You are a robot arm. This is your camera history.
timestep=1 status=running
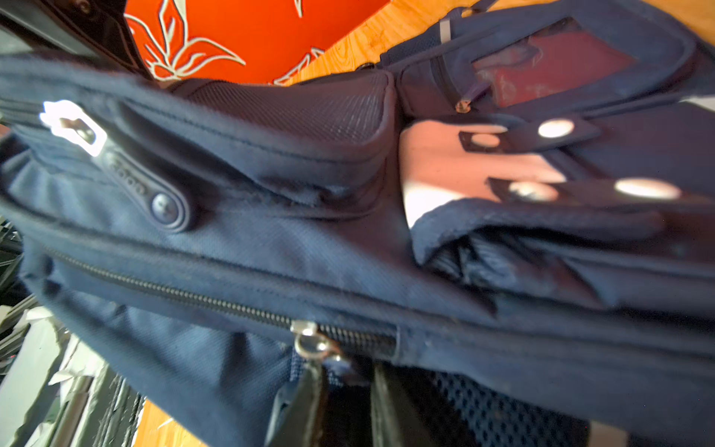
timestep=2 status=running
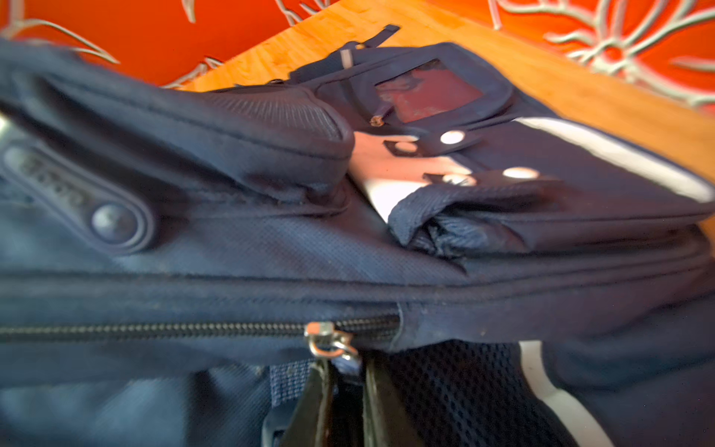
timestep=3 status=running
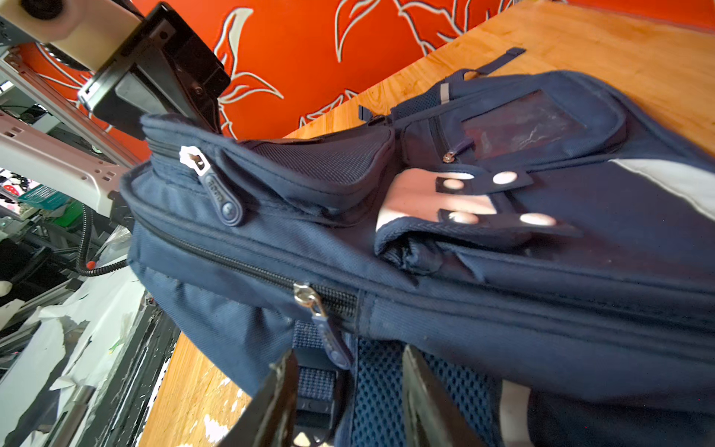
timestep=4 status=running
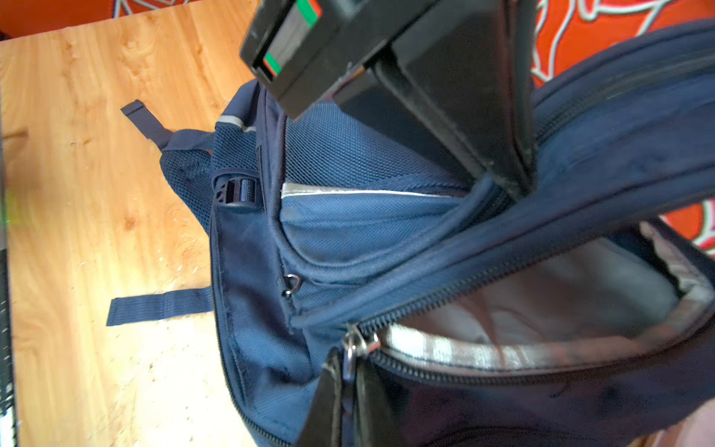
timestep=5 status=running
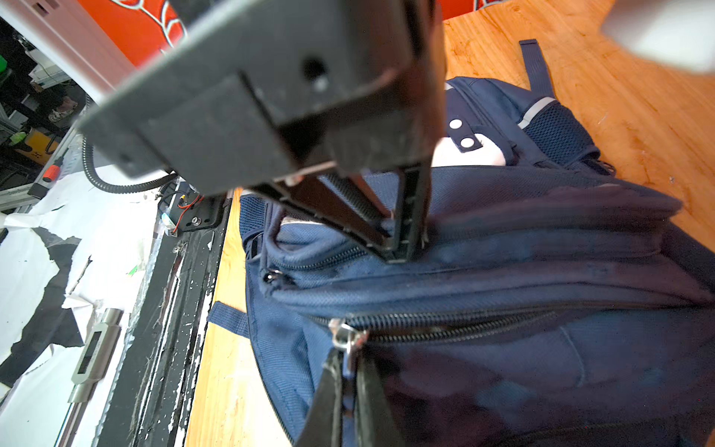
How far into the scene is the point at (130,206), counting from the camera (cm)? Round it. Depth: 48 cm.
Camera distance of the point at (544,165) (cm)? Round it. It's 26 cm away.
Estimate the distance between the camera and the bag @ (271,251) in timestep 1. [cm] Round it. It's 8 cm away.
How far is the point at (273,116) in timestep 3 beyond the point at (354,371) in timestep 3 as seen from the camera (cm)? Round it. By about 53 cm.
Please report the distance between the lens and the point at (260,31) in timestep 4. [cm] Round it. That's 7 cm.
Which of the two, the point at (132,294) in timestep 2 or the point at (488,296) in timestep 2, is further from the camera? The point at (488,296) in timestep 2 is deeper.
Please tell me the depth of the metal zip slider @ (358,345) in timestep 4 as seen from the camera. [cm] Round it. About 8 cm.
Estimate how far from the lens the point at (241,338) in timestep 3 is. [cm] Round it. The depth is 15 cm.
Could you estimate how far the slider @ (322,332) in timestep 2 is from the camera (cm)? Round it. Looks like 7 cm.
